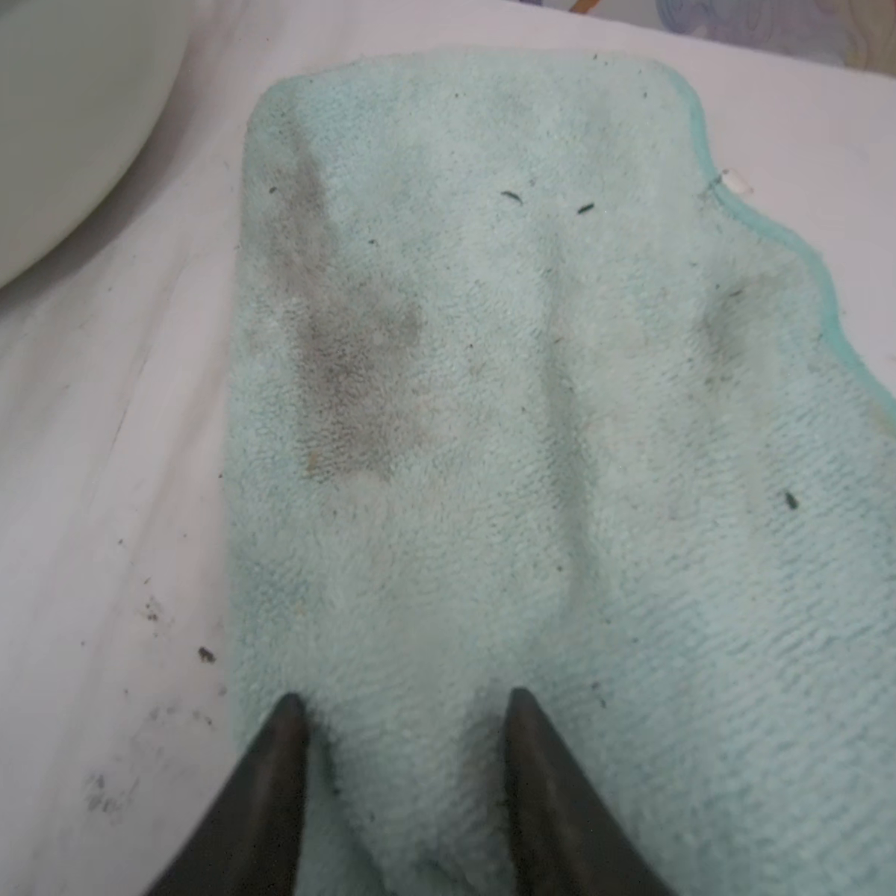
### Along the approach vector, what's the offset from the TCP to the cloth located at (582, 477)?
In the pointing direction, the distance still to close between the jaws and the cloth located at (582, 477) is 33 mm.

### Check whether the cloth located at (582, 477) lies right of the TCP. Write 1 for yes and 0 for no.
1

